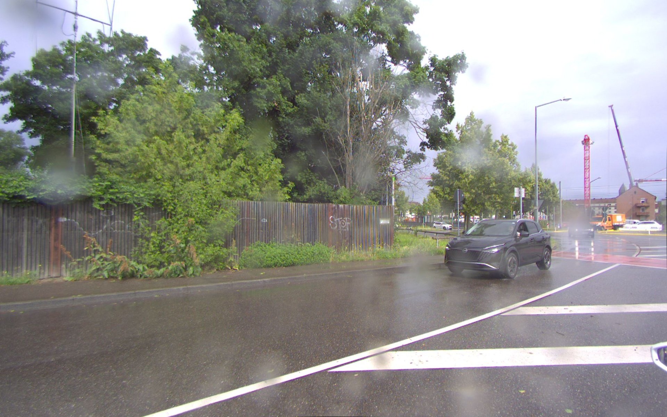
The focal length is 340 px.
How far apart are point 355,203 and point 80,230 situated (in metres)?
8.80

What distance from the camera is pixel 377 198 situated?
54.3 feet

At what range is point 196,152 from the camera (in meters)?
12.5

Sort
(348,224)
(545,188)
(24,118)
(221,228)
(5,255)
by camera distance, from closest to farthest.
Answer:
(5,255), (221,228), (348,224), (24,118), (545,188)

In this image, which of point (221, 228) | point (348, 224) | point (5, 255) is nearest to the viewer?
point (5, 255)

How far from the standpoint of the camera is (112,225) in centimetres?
896

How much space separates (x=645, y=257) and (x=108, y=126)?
2026 centimetres

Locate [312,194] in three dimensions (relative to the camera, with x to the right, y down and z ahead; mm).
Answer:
(-1002, -684, 14780)

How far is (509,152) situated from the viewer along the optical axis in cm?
2921

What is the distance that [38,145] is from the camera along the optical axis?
72.2ft

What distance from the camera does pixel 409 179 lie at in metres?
16.1

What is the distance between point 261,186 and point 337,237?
3.38 m

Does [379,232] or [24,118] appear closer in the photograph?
[379,232]

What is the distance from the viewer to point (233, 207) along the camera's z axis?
1005 centimetres

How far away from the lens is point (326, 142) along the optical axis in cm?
1688

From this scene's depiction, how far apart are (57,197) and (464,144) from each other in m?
36.3

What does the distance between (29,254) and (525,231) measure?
43.9ft

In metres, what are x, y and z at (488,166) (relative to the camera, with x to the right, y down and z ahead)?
(13.75, -3.87, 30.86)

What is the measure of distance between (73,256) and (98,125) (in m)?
5.47

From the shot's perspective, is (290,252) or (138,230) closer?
(138,230)

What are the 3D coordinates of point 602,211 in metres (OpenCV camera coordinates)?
(42.16, -0.01, 54.02)

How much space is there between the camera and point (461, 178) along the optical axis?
3203 centimetres

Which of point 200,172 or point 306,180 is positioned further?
point 306,180
